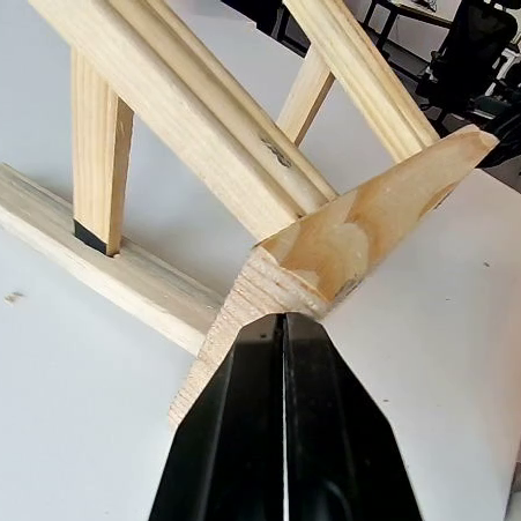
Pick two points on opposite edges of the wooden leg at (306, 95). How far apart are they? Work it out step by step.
Physical size ~ 2.1 cm
Opposite edges: (292, 88), (321, 102)
Size in the image = sqrt((321 - 292)**2 + (102 - 88)**2) = 32 px
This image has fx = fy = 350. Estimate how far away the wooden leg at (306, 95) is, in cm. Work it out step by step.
Depth = focal length * physical size / size in the image = 350 * 2.1 / 32 = 23.0 cm
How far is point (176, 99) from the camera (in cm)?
11.6
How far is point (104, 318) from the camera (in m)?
0.205
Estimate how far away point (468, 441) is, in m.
0.235
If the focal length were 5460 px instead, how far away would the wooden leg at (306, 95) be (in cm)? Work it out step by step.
Depth = focal length * physical size / size in the image = 5460 * 2.1 / 32 = 358.3 cm
